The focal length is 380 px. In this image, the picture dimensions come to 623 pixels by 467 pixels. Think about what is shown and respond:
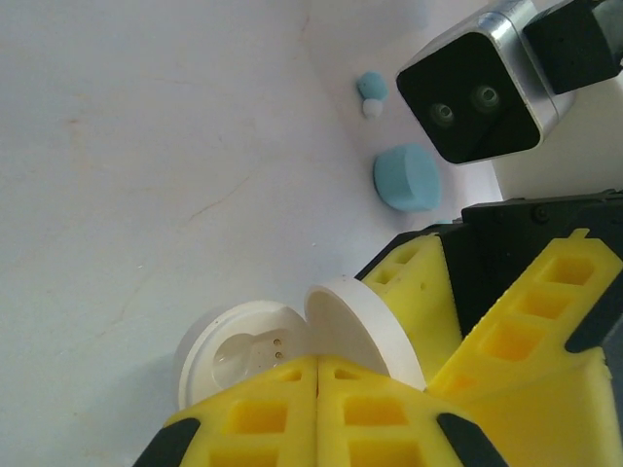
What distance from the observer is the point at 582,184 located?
0.424ft

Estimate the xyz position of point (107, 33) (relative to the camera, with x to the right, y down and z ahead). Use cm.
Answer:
(-6.3, -6.2, 11.7)

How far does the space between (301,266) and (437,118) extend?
0.284 feet

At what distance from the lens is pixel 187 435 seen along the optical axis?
58mm

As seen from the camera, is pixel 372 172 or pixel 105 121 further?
pixel 372 172

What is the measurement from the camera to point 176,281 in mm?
127

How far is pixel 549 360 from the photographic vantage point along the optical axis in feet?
0.233

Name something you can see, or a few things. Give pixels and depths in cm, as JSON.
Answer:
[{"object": "blue case", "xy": [408, 177], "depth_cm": 22.8}, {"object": "blue bud", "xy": [370, 88], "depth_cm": 23.6}]

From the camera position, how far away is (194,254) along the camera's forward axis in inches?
5.25

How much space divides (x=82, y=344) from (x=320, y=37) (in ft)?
0.624

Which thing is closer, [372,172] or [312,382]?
[312,382]

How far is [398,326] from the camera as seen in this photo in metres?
0.082

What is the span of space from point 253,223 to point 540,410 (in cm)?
11.6

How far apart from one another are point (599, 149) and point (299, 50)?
0.141 meters

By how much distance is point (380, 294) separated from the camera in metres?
0.121

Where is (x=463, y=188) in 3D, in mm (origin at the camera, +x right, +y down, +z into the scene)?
(161, -47, 404)

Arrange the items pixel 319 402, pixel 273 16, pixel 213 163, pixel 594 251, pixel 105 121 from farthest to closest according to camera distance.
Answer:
pixel 273 16, pixel 213 163, pixel 105 121, pixel 594 251, pixel 319 402

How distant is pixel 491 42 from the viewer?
0.344ft
